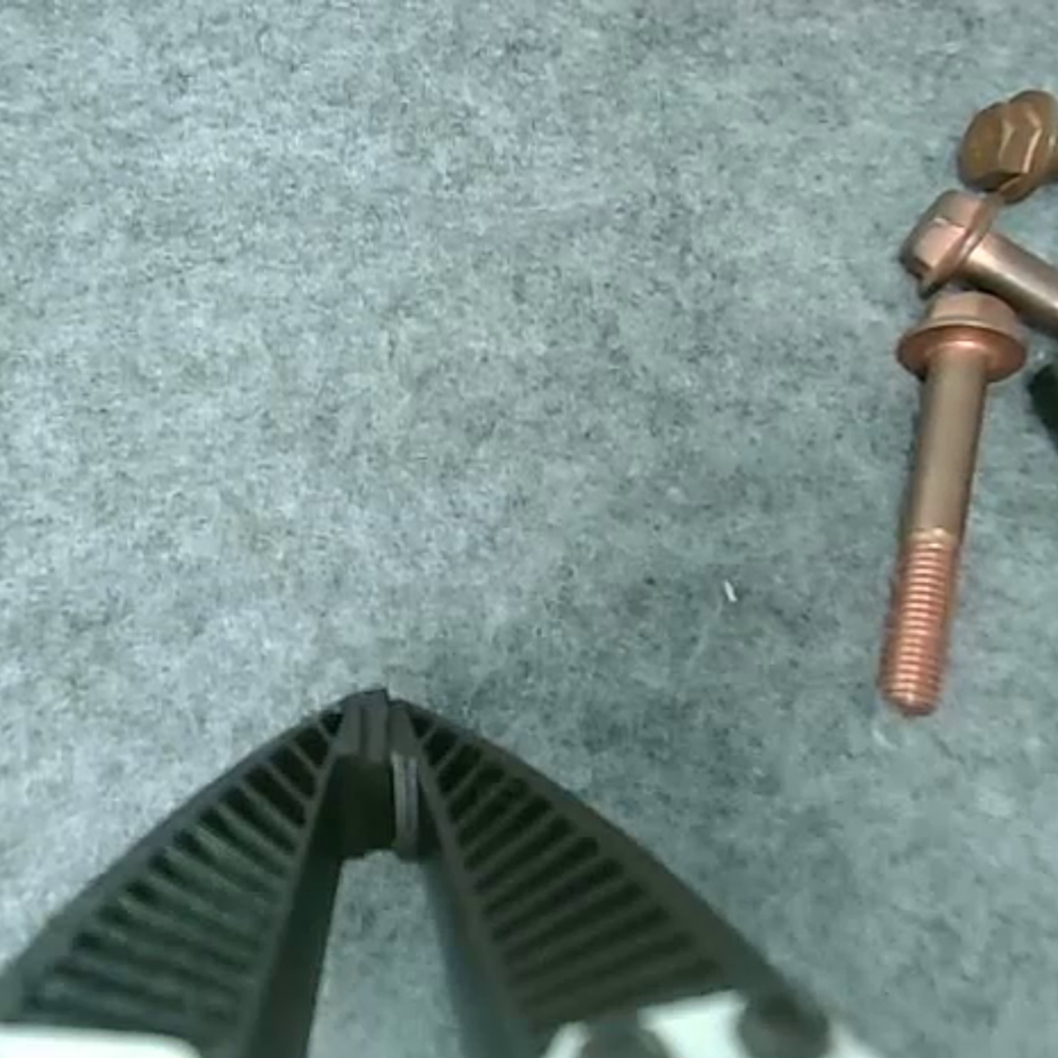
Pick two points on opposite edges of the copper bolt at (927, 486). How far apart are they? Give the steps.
Real size ~ 6.9 cm
Endpoints: (881, 671), (975, 294)
Size in the image = sqrt((975 - 881)**2 + (671 - 294)**2) = 389 px
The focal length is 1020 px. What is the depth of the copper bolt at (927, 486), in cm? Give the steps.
Depth = focal length * real size / size in the image = 1020 * 6.9 / 389 = 18.1 cm
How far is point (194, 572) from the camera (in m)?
0.18
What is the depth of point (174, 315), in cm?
19.4
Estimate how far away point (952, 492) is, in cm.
17.5
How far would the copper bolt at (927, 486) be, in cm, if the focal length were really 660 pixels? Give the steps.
Depth = focal length * real size / size in the image = 660 * 6.9 / 389 = 11.7 cm
